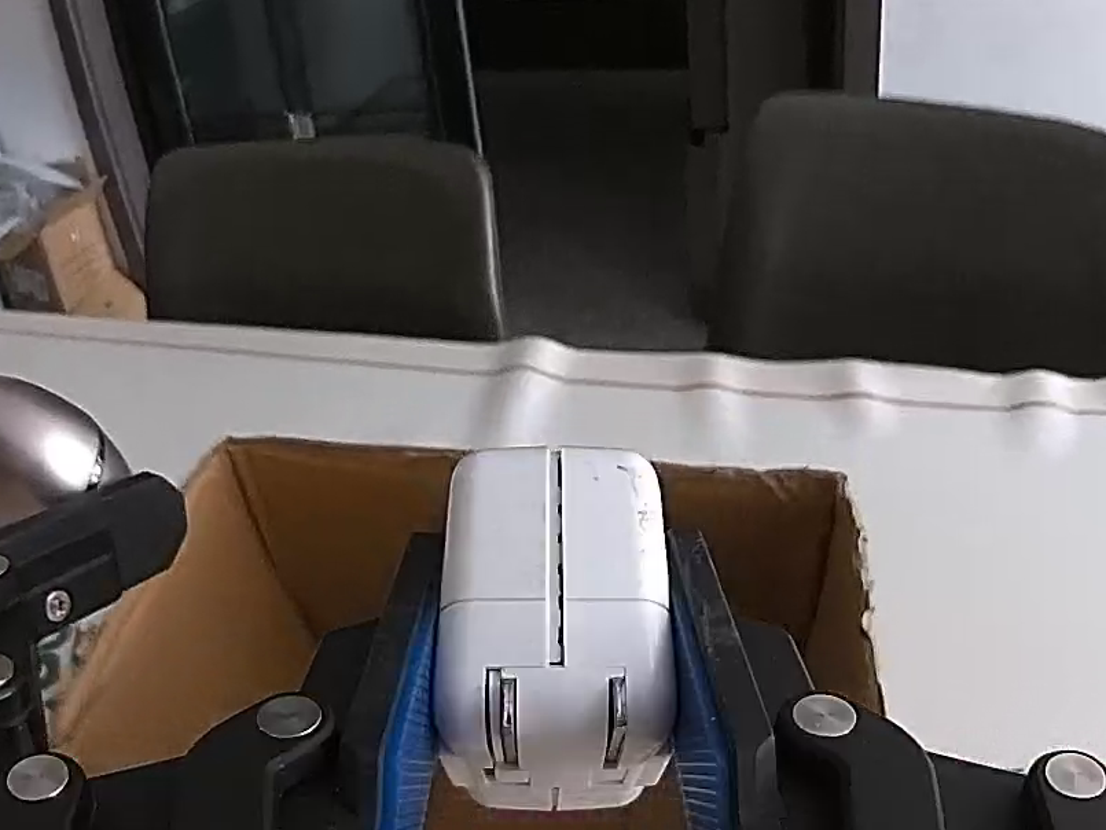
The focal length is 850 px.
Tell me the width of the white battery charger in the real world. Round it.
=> 0.03 m
